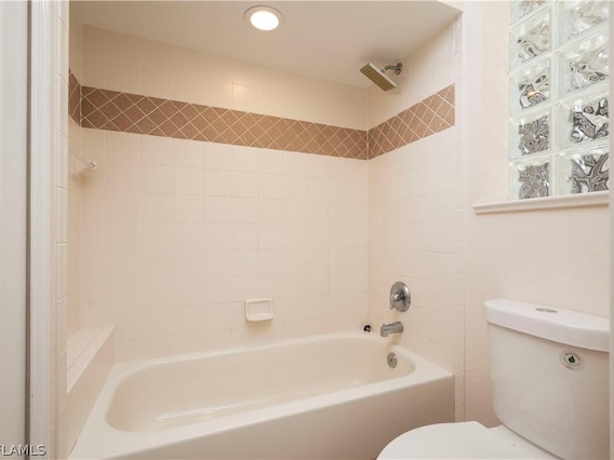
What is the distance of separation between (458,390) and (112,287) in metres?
1.75

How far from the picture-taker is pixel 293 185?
1868mm

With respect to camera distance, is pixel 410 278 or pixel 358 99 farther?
pixel 358 99

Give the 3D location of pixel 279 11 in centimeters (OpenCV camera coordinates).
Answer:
(-12, -100, 135)

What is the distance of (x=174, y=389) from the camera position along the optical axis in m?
1.55

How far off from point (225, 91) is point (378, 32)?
90 centimetres

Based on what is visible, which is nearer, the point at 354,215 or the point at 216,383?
the point at 216,383

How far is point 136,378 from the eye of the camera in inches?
57.3

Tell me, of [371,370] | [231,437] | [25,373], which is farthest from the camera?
[371,370]

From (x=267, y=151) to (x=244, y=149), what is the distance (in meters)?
0.14

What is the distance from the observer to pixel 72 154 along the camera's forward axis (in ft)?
4.17

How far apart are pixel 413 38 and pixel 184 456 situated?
204 cm

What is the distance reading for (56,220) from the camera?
80 centimetres

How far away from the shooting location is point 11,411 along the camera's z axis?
70 cm

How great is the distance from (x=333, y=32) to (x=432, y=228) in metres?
1.12

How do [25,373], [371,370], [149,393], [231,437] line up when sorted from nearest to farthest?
1. [25,373]
2. [231,437]
3. [149,393]
4. [371,370]

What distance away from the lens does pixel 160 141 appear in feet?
5.26

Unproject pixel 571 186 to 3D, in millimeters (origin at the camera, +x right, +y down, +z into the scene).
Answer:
(996, -164, 1083)

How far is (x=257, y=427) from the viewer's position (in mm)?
1015

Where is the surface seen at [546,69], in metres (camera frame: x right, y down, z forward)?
(0.97, -0.65, 1.17)

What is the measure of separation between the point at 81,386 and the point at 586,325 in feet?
5.19

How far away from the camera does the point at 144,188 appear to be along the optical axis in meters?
1.57

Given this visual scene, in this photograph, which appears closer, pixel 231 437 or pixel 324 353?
pixel 231 437
